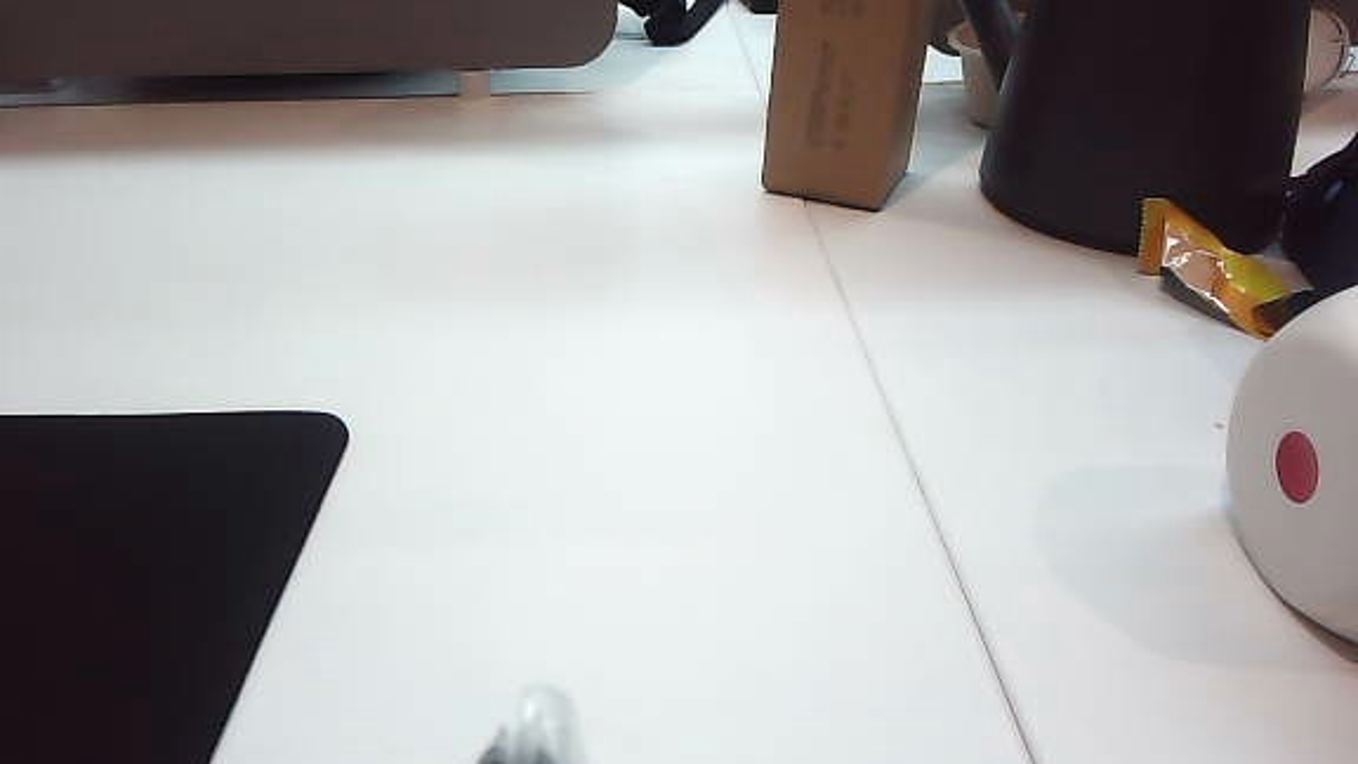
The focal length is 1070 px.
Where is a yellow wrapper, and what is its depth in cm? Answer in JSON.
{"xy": [1234, 286], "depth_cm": 45.5}
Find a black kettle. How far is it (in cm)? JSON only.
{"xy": [1151, 74], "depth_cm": 48.0}
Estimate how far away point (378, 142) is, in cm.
66.6
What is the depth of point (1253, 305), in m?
0.449
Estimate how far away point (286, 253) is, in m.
0.532
